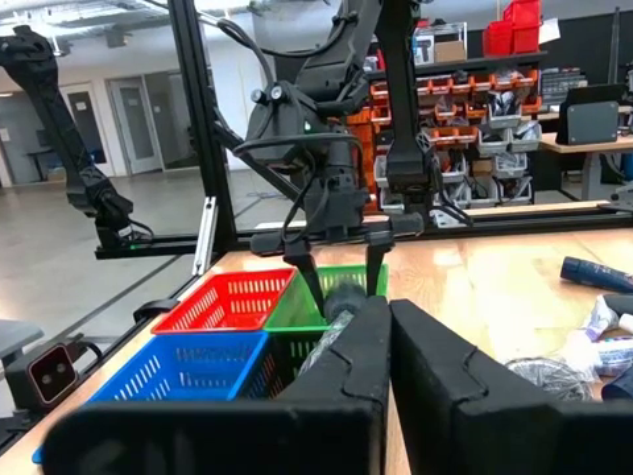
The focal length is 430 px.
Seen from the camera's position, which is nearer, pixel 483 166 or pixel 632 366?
pixel 632 366

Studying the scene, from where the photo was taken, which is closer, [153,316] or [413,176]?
[153,316]

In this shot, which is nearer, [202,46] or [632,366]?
[632,366]

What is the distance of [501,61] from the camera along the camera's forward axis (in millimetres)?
1940

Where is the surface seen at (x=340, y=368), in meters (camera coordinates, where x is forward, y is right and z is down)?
(0.067, 0.004, 0.021)

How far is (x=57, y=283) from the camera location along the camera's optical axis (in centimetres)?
322.8

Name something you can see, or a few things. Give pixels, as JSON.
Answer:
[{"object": "tray", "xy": [314, 297]}]

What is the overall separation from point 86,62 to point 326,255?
4709mm

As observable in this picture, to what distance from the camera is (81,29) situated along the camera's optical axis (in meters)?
4.307

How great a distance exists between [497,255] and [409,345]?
0.616 meters

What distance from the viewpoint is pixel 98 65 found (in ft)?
14.539

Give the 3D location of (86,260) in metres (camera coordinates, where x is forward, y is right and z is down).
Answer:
(3.666, -1.909, 0.192)

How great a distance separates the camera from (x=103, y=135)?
456.1cm

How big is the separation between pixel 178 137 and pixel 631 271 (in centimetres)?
473.7

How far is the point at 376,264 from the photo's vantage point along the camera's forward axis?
44.9 cm

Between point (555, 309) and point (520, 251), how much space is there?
19.1 cm

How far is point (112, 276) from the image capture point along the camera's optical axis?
3.209 m

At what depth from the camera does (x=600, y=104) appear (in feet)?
6.204
